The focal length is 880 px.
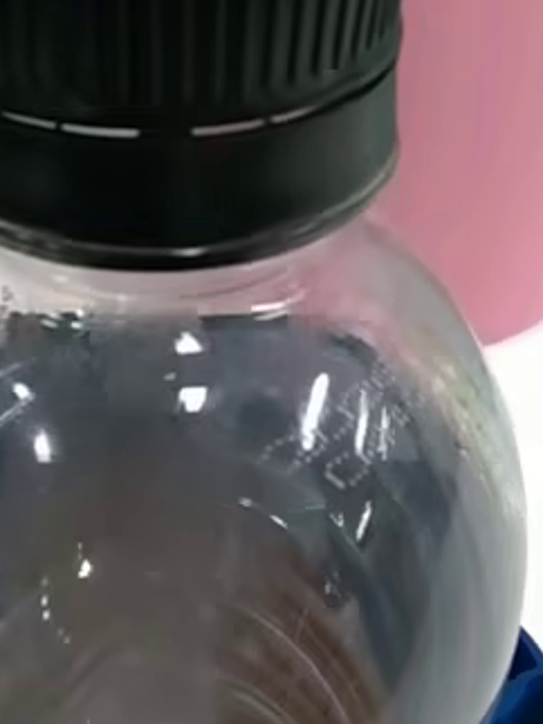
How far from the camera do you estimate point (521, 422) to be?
27.9 cm

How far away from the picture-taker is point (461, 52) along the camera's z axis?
0.224m

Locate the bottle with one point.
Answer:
(169,465)

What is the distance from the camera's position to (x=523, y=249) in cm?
27.8

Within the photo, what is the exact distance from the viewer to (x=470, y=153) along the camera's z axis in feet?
0.806

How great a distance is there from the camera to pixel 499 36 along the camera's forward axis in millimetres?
222

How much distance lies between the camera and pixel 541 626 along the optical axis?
0.751 ft

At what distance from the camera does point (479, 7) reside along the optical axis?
0.216 m

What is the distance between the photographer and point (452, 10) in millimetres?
217
